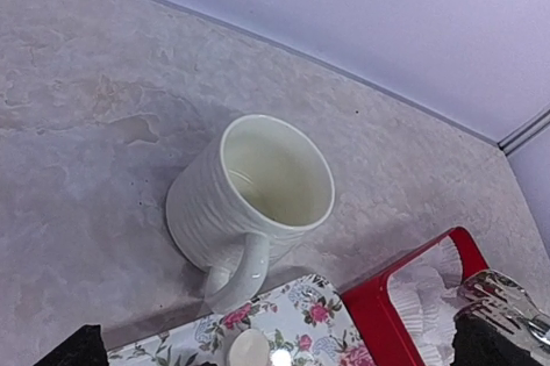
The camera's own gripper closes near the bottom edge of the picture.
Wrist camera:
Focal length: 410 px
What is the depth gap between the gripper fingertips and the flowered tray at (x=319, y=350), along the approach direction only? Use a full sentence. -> The remaining forward travel before the fingers are even with the flowered tray at (x=319, y=350) is 13.3 centimeters.
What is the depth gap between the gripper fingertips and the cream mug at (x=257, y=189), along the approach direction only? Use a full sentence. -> The remaining forward travel before the fingers are even with the cream mug at (x=257, y=189) is 21.7 centimeters.
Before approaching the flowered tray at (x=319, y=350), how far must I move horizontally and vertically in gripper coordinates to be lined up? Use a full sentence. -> The alignment correction needed for the flowered tray at (x=319, y=350) in the gripper's frame is 3.4 centimeters right and 18.7 centimeters down.
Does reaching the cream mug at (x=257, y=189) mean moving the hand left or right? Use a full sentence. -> The cream mug at (x=257, y=189) lies to the gripper's left.
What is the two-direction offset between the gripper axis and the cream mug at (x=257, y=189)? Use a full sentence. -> The in-plane displacement from the gripper axis to the cream mug at (x=257, y=189) amounts to 1.4 centimeters left and 8.7 centimeters down.
